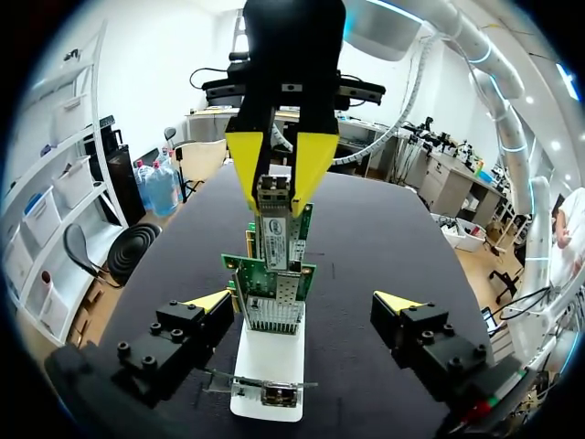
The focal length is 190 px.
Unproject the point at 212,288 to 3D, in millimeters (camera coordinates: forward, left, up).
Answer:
(254, 132, -97)

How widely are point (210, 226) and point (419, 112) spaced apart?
3068 mm

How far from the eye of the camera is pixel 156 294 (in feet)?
0.721

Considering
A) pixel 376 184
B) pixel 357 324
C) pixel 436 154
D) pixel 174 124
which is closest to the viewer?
pixel 357 324

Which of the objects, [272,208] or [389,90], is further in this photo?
[389,90]

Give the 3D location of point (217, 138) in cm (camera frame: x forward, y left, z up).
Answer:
(266.1, 135.1, 136.4)

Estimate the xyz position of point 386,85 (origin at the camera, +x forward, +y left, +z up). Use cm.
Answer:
(207.8, -124.2, 202.3)

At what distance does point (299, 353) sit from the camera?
0.192 m

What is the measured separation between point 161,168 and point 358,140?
8.168ft

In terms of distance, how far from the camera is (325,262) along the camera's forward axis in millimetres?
326

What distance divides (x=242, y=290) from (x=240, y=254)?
184mm

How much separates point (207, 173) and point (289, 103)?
140.3 centimetres

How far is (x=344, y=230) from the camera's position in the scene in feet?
1.317

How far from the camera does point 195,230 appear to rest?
343mm

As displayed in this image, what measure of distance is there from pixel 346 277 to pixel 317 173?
232 mm

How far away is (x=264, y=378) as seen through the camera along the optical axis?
16.0 cm

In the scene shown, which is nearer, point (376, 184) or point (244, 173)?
point (244, 173)

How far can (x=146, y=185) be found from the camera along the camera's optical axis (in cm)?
127.5

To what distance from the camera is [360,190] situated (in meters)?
0.559

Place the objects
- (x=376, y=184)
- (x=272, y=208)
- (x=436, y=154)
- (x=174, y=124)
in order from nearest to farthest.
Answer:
(x=272, y=208) → (x=376, y=184) → (x=436, y=154) → (x=174, y=124)

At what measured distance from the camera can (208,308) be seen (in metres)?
0.078

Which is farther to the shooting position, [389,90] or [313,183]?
[389,90]

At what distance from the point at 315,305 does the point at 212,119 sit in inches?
124.77
